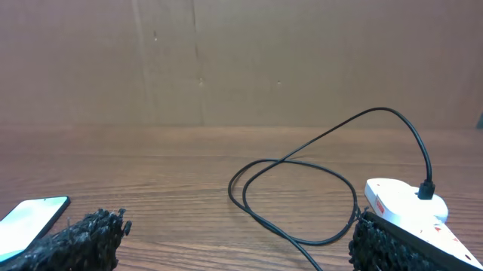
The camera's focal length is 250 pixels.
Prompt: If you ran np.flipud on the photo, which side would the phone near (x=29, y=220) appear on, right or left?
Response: Left

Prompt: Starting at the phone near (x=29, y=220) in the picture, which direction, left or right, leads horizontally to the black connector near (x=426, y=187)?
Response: Right

